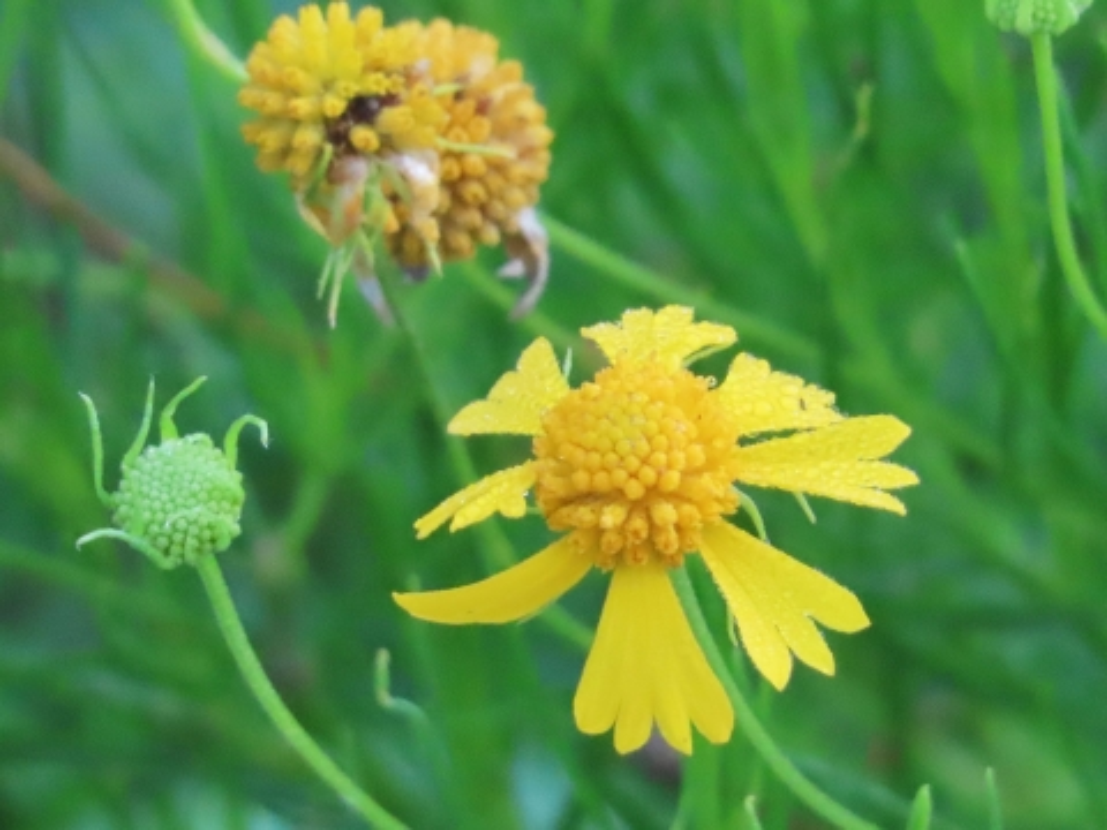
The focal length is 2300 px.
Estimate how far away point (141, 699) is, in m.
0.17
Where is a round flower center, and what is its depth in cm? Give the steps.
Position in the image: (637, 464)
Opposite edges: (575, 538), (706, 379)
Size in pixels = √((706 - 575)² + (538 - 379)²) = 206 px
True size ≈ 1.0 cm
Distance = focal length × true size / size in pixels = 2300 × 1.0 / 206 = 11.2 cm
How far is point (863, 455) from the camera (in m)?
0.11
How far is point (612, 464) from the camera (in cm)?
11.4
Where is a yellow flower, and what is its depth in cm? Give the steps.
Position in the image: (663, 510)
Opposite edges: (432, 621), (893, 418)
Size in pixels = √((893 - 432)² + (621 - 418)²) = 504 px
True size ≈ 2.5 cm
Distance = focal length × true size / size in pixels = 2300 × 2.5 / 504 = 11.4 cm
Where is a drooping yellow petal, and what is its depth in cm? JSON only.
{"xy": [503, 589], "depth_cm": 11.4}
